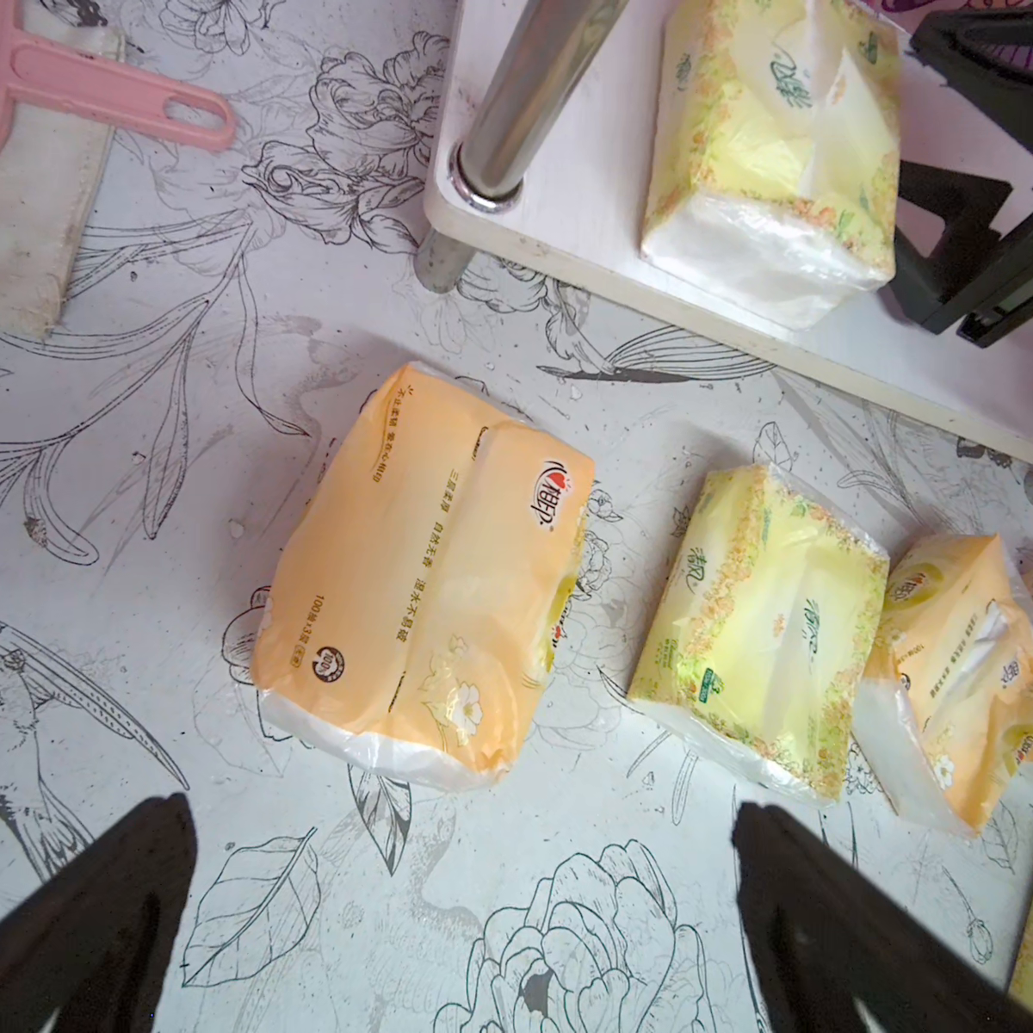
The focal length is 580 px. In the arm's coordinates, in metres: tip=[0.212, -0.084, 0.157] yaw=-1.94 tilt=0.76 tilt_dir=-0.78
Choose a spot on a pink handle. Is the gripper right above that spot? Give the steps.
Pink handle: pixel (93, 88)
Going straight down, the gripper lands at: (353, 739)
Error right in the image ≈ -0.108 m
Error up in the image ≈ 0.234 m
Image right, in the arm's axes = (cos(yaw), sin(yaw)) = (cos(-1.94), sin(-1.94)) = (-0.361, -0.933)
Image up, in the arm's axes = (-sin(yaw), cos(yaw)) = (0.933, -0.361)
Move = error right * image right + error up * image up = -0.108 * (-0.361, -0.933) + 0.234 * (0.933, -0.361) = (0.257, 0.016) m
Goal = tip + move = (0.212, -0.084) + (0.257, 0.016) = (0.469, -0.068) m
Distance to move = sqrt(0.257^2 + 0.016^2) = 0.257 m
Lined up (within 0.02 m)? 0.257 >= 0.02, so no
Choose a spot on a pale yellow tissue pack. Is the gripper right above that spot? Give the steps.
Pale yellow tissue pack: pixel (426, 575)
Going straight down, the gripper lands at: (353, 739)
Error right in the image ≈ 0.023 m
Error up in the image ≈ 0.051 m
Image right, in the arm's axes = (cos(yaw), sin(yaw)) = (cos(-1.94), sin(-1.94)) = (-0.361, -0.933)
Image up, in the arm's axes = (-sin(yaw), cos(yaw)) = (0.933, -0.361)
Move = error right * image right + error up * image up = 0.023 * (-0.361, -0.933) + 0.051 * (0.933, -0.361) = (0.039, -0.040) m
Goal = tip + move = (0.212, -0.084) + (0.039, -0.040) = (0.251, -0.124) m
Distance to move = sqrt(0.039^2 + (-0.040)^2) = 0.056 m
Lined up (within 0.02 m)? 0.056 >= 0.02, so no
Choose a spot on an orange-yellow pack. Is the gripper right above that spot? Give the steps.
Orange-yellow pack: pixel (954, 697)
Going straight down, the gripper lands at: (353, 739)
Error right in the image ≈ 0.314 m
Error up in the image ≈ 0.001 m
Image right, in the arm's axes = (cos(yaw), sin(yaw)) = (cos(-1.94), sin(-1.94)) = (-0.361, -0.933)
Image up, in the arm's axes = (-sin(yaw), cos(yaw)) = (0.933, -0.361)
Move = error right * image right + error up * image up = 0.314 * (-0.361, -0.933) + 0.001 * (0.933, -0.361) = (-0.112, -0.293) m
Goal = tip + move = (0.212, -0.084) + (-0.112, -0.293) = (0.100, -0.377) m
Distance to move = sqrt((-0.112)^2 + (-0.293)^2) = 0.314 m
Lined up (within 0.02 m)? 0.314 >= 0.02, so no
